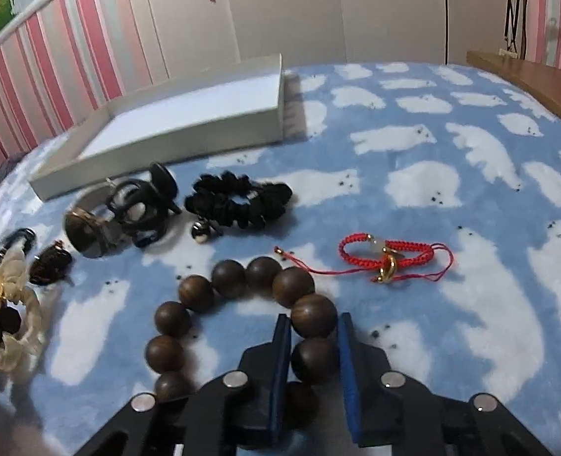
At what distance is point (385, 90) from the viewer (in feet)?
1.064

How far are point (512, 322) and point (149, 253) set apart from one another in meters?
0.220

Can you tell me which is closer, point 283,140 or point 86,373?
point 86,373

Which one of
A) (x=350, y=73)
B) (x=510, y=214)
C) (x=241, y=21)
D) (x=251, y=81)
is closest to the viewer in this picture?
(x=510, y=214)

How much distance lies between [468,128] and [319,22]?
96.5 cm

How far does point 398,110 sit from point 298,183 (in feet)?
0.505

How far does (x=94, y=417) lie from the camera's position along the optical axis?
0.114 m

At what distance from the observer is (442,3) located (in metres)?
0.792

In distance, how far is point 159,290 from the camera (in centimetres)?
16.9

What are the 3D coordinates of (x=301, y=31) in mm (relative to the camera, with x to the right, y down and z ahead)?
(58, -734, 969)

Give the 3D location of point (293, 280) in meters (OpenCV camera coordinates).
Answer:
(0.006, 0.024, 0.140)

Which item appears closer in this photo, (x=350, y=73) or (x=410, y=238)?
(x=410, y=238)

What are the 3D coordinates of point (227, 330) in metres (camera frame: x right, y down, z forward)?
(-0.027, 0.050, 0.142)

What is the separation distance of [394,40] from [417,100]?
0.906 meters

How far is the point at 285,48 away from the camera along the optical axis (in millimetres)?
1020

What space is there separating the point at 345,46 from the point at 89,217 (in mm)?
1116

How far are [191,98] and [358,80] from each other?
0.820 ft

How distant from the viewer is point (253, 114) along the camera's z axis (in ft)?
0.819

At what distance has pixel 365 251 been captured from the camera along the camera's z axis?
162 millimetres

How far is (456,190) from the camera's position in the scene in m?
0.183

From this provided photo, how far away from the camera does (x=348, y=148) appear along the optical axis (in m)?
0.244

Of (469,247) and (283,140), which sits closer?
(469,247)

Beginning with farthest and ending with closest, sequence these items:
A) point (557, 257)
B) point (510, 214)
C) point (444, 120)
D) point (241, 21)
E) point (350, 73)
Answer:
point (241, 21)
point (350, 73)
point (444, 120)
point (510, 214)
point (557, 257)
